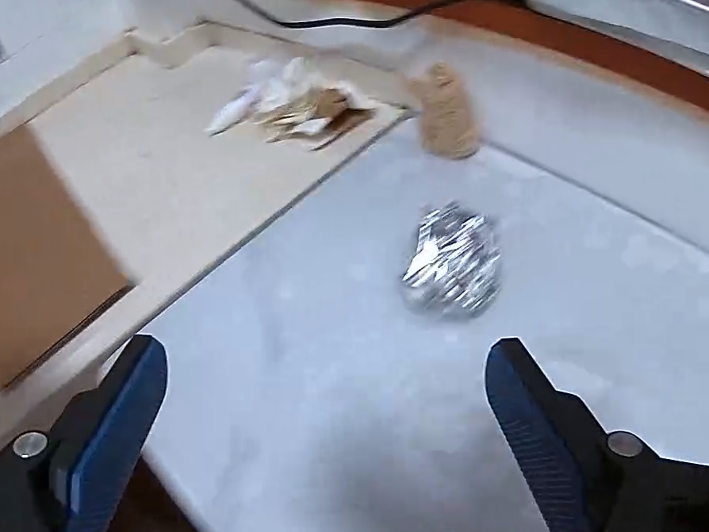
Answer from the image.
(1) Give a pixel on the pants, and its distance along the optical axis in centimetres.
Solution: Not in frame
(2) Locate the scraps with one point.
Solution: 297,109
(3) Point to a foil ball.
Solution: 452,264
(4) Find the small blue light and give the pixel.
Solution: Not found
